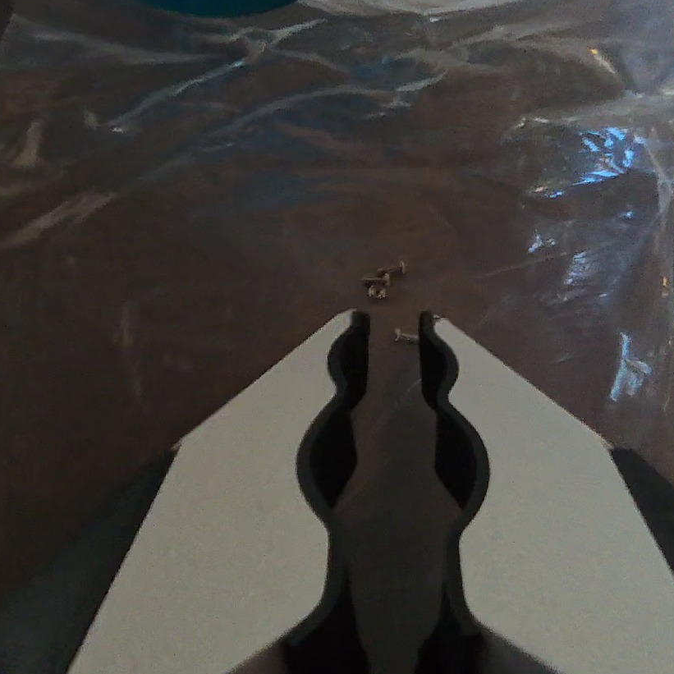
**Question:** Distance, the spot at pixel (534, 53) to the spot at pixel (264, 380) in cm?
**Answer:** About 12.0 centimetres.

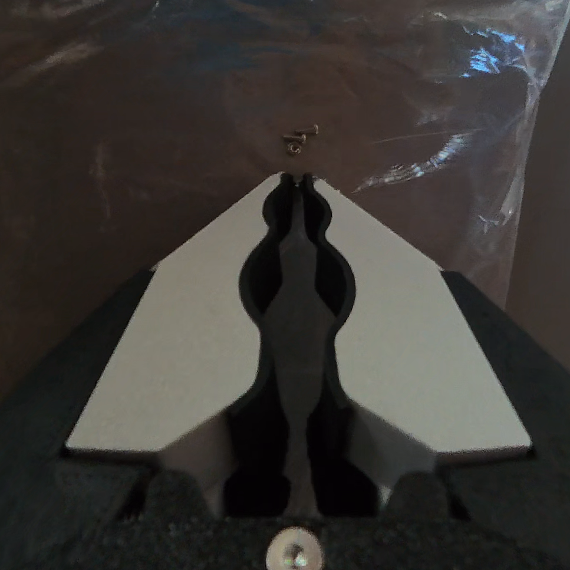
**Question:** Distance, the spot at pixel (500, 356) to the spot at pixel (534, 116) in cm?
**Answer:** About 11.2 centimetres.

